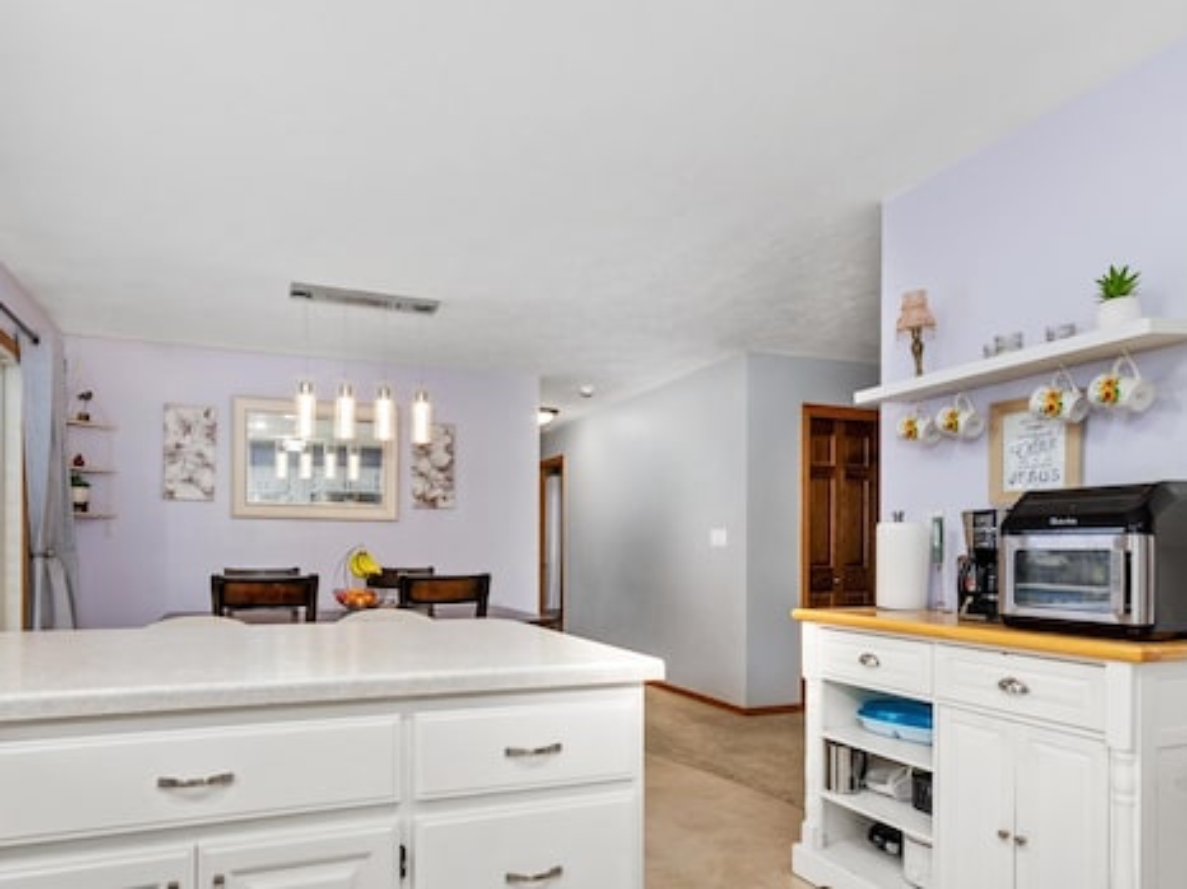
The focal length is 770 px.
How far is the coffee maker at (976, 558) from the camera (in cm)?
241.0
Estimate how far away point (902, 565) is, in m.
2.631
